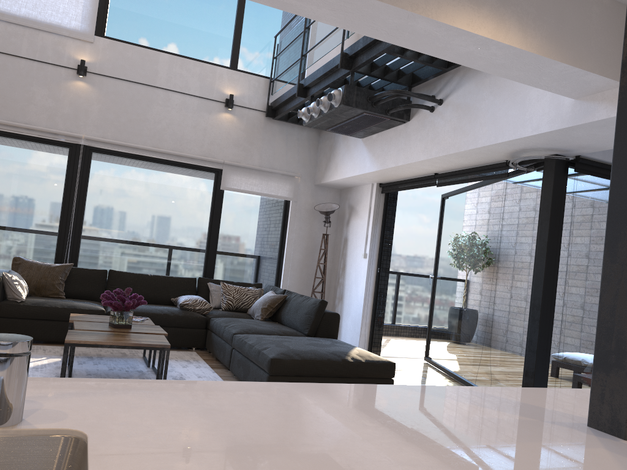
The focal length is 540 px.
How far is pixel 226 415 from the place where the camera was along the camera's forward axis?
1.01 meters

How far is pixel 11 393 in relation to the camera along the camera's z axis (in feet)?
2.72

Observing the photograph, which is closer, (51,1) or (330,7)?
(330,7)

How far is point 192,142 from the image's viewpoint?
6.62 meters

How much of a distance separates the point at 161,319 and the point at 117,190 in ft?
6.27

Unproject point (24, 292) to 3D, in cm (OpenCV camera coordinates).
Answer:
(-264, 45, 495)

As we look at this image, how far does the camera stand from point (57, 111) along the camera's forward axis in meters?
6.04

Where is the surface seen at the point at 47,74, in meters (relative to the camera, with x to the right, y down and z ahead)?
(-2.94, -1.87, 6.00)

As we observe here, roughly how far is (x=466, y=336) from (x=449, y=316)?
1.80 feet

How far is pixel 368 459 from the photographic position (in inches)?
34.0

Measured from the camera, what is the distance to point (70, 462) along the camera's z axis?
84cm

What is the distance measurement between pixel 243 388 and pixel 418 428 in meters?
0.40

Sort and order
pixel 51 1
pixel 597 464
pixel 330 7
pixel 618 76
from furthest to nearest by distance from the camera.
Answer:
pixel 51 1, pixel 618 76, pixel 330 7, pixel 597 464

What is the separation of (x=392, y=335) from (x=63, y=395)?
8.17m

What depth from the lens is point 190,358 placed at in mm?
4995

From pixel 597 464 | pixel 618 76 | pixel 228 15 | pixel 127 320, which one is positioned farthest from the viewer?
pixel 228 15

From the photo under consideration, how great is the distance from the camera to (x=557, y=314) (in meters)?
4.23

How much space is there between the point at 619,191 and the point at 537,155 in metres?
3.01

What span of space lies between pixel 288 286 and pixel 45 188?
310cm

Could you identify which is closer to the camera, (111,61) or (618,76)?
(618,76)

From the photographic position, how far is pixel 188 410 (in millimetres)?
1015

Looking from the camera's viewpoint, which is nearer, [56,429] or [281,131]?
[56,429]

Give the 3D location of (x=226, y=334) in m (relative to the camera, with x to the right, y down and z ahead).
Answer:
(-0.77, 0.81, 4.80)
